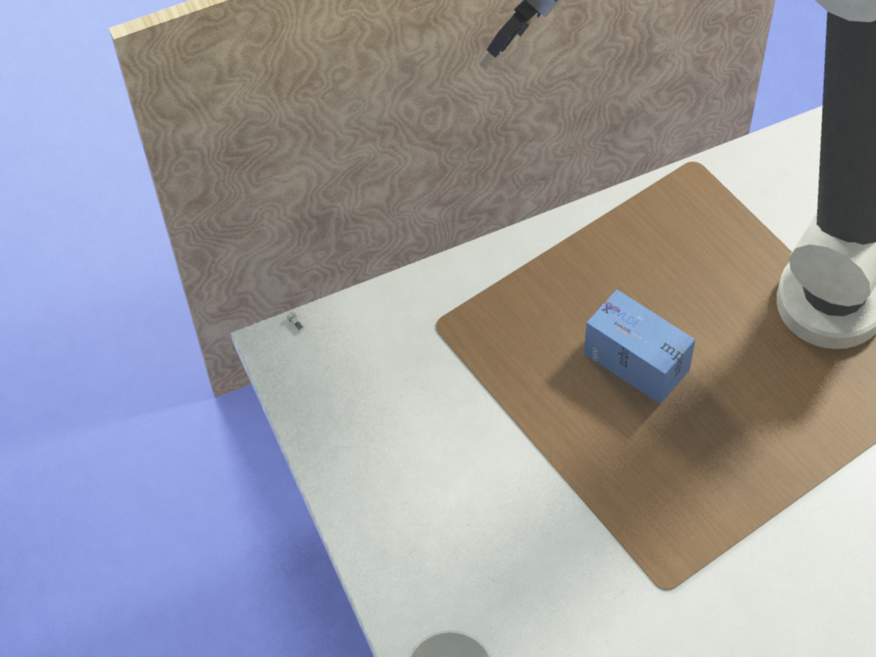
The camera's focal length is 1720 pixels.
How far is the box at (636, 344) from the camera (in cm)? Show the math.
Physical span: about 13.7 cm
Endpoints: (593, 315), (684, 376)
Span in pixels = sqrt((684 - 593)^2 + (376 - 315)^2) = 110 px
Depth = focal length * physical span / span in pixels = 1720 * 13.7 / 110 = 214.2 cm
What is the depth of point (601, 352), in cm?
214.9
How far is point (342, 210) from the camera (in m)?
2.600
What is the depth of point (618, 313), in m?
2.127
